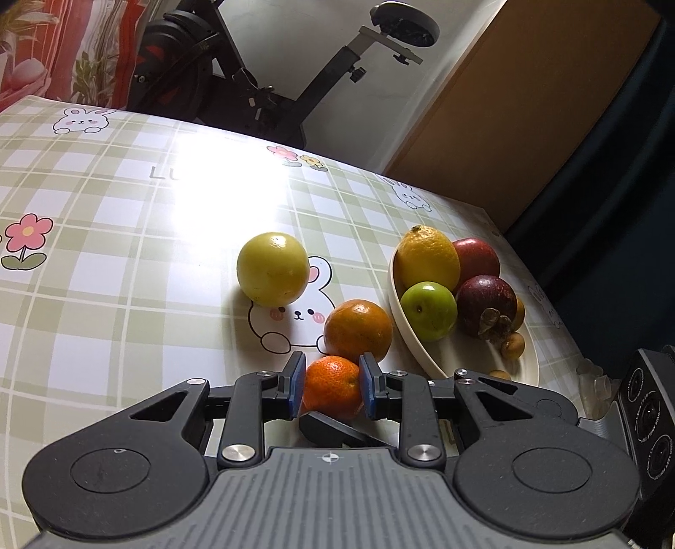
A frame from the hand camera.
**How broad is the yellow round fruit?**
From the image, the width of the yellow round fruit is estimated at 1.7 in.

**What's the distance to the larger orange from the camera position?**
The distance between the camera and the larger orange comes out to 6.9 in.

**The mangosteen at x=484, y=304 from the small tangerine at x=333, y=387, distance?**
The estimated distance from the small tangerine to the mangosteen is 6.1 in.

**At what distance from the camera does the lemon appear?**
The distance from the camera to the lemon is 9.6 in.

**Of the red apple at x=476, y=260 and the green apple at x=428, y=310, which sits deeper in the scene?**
Comparing how far the red apple at x=476, y=260 and the green apple at x=428, y=310 are from the camera, the farther is the red apple.

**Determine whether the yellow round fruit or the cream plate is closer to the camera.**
Comparing the yellow round fruit with the cream plate, the nearer to the camera is the yellow round fruit.

